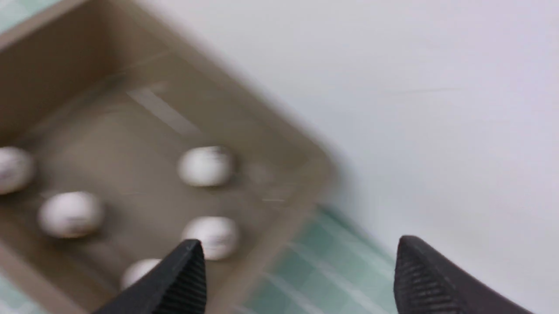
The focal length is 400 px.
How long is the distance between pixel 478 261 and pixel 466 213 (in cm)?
6.5

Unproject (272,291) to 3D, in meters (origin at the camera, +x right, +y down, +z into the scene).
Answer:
(-0.015, 0.124, 0.388)

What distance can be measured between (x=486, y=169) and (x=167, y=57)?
293 mm

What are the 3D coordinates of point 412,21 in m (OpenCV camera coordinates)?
(0.068, -0.079, 0.219)

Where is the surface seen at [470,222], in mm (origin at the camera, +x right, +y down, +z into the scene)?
(145, 46, 316)

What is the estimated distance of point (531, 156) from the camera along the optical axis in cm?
23.5

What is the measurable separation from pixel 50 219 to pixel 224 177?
15.4 centimetres

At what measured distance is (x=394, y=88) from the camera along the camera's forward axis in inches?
10.36

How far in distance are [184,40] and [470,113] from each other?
0.246 meters

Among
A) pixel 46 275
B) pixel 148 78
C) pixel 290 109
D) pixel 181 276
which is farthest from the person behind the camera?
pixel 148 78

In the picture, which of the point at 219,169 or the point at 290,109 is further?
the point at 219,169

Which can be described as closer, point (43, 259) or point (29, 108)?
point (43, 259)

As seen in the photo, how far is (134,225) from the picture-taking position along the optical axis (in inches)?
14.76

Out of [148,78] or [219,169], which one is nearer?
[219,169]

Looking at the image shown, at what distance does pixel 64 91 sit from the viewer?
1.261 ft

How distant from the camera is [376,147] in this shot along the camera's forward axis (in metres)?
0.319

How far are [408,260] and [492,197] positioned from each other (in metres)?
0.207

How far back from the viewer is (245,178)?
16.64 inches

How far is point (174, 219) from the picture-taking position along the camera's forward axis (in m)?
0.387

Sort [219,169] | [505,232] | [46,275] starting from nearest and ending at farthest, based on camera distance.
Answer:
[46,275] → [505,232] → [219,169]

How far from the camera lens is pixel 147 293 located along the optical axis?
0.085 meters

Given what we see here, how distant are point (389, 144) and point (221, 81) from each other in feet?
0.521

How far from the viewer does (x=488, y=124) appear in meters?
0.238
